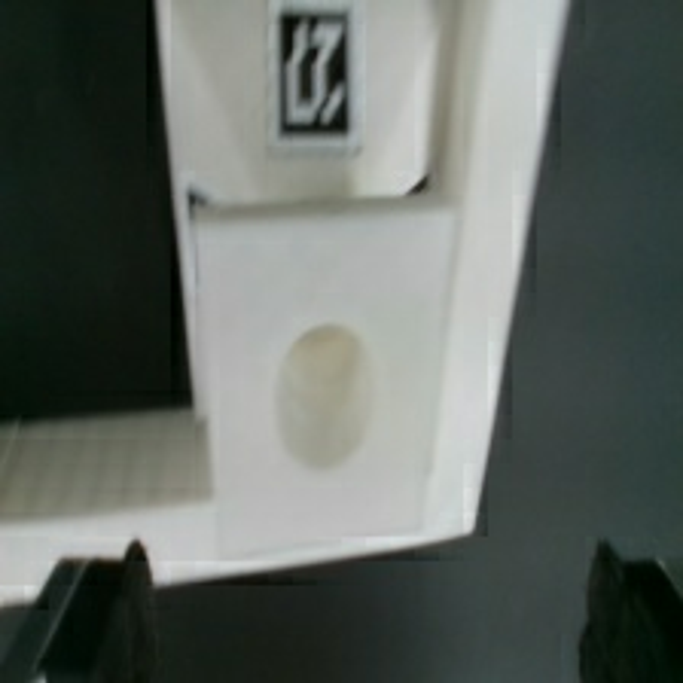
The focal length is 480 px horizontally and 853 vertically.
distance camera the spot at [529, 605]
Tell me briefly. Looks like 256 mm.
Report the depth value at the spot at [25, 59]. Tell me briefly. Around 142 mm.
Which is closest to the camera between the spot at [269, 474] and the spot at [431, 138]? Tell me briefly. The closer one is the spot at [269, 474].
